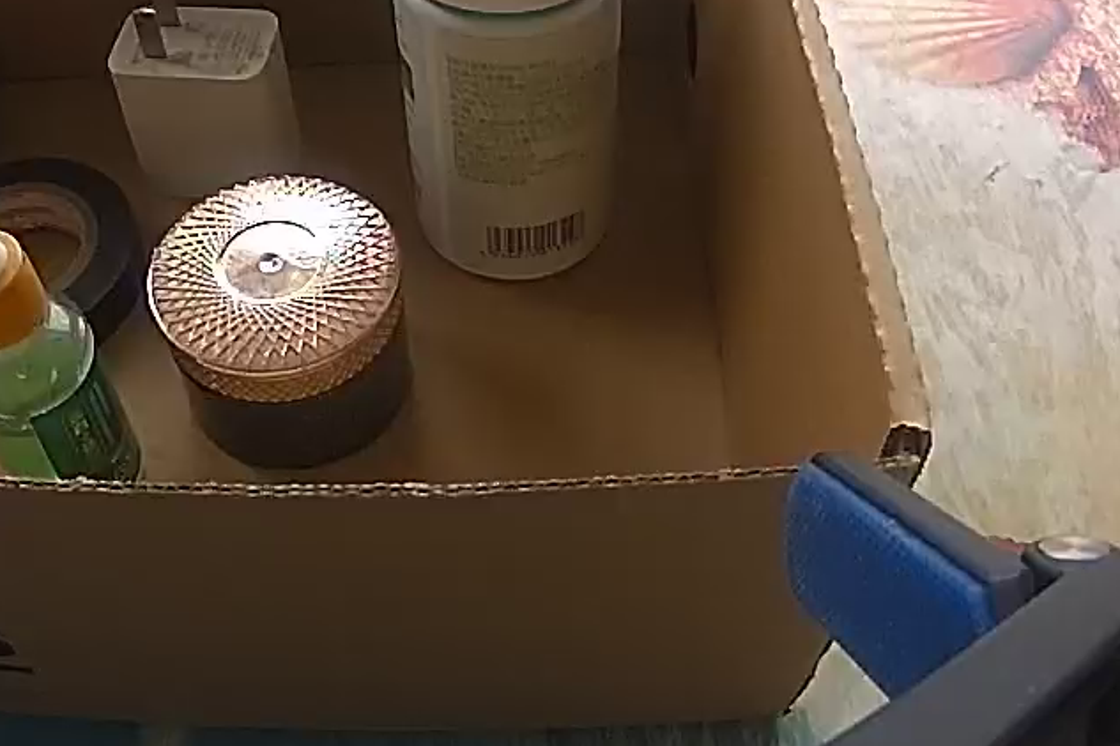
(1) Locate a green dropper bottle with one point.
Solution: (29, 354)
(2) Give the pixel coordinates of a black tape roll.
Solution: (64, 221)
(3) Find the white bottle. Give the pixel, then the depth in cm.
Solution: (506, 62), 30.0 cm
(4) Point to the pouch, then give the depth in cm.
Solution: Not in the image.
